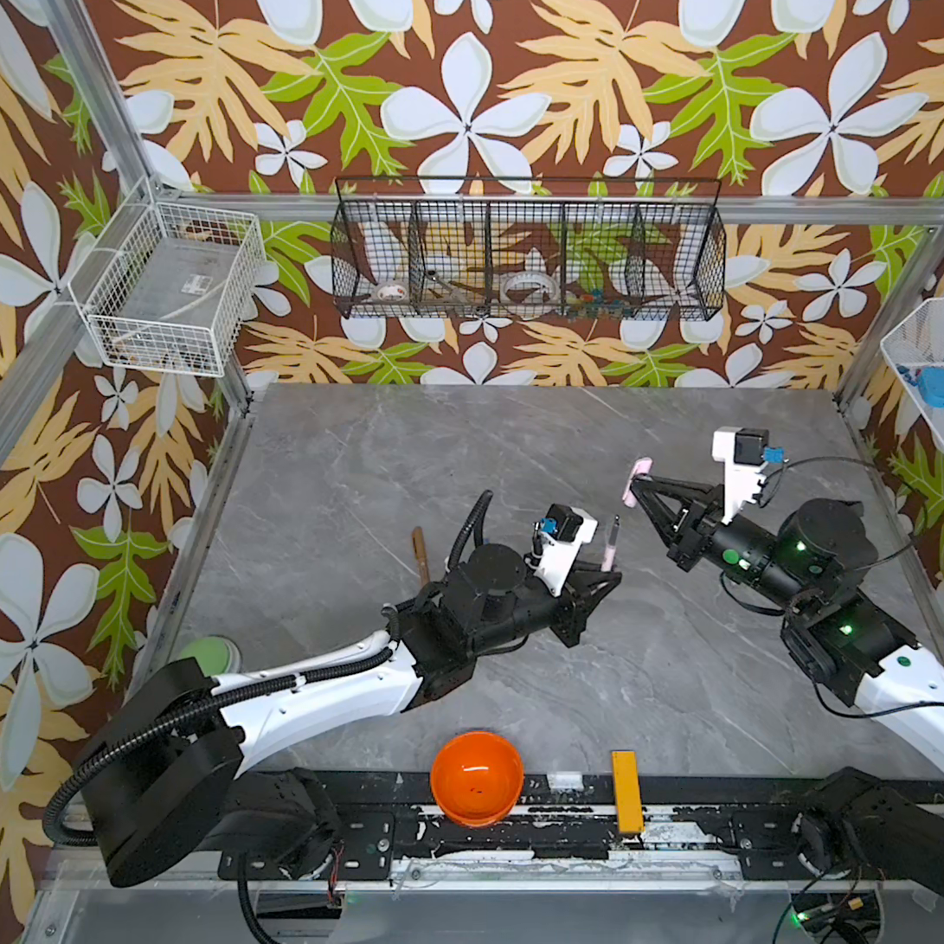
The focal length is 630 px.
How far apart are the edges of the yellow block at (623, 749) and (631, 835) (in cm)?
9.4
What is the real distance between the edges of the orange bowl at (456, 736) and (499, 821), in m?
0.11
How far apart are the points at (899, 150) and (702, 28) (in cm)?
35.4
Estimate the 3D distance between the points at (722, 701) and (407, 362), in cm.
79.0
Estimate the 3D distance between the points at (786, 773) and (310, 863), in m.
0.58
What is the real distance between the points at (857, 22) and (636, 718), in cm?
92.4
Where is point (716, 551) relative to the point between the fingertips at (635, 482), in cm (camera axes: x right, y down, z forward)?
6.8, 6.6, -6.3
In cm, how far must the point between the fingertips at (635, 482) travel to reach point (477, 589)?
22.0
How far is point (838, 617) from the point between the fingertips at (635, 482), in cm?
23.1
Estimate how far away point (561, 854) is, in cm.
75.5
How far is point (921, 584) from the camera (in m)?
1.03
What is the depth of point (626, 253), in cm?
99.1
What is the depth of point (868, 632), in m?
0.55
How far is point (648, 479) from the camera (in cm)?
68.3
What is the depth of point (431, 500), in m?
1.08
